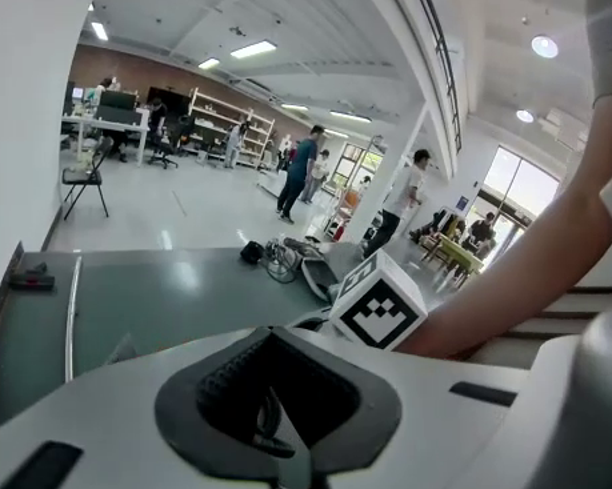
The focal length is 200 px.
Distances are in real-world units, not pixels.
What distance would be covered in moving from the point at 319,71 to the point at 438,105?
81.89 inches

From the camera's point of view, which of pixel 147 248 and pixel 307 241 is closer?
pixel 147 248

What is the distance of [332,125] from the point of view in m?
5.46

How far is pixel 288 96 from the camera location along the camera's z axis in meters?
5.21

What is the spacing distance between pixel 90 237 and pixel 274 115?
610.6 cm

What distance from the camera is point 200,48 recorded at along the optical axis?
2922mm

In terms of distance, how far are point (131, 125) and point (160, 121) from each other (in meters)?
0.88

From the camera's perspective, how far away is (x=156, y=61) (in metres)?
3.09

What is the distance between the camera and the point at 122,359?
326mm

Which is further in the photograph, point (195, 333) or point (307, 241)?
point (307, 241)

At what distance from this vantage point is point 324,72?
2.81 m

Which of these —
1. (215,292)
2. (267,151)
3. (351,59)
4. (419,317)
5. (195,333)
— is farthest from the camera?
(267,151)

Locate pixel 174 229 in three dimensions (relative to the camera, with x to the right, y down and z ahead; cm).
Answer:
(-143.4, -14.4, 189.7)

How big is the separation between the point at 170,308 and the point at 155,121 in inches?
167.19

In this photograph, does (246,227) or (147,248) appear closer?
(147,248)

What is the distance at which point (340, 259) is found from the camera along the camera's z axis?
2.53 meters

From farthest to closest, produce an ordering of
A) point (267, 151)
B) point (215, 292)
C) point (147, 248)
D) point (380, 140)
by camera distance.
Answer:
1. point (267, 151)
2. point (380, 140)
3. point (147, 248)
4. point (215, 292)

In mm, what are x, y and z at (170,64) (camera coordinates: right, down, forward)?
(-3436, -4849, 3366)

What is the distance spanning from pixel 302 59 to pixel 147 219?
3.71 meters

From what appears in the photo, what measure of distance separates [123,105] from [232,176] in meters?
3.07

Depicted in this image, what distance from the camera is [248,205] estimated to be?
11.515 ft

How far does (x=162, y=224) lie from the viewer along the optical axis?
186.5cm

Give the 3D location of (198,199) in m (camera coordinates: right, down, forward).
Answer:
(-1.696, -0.712, 2.825)
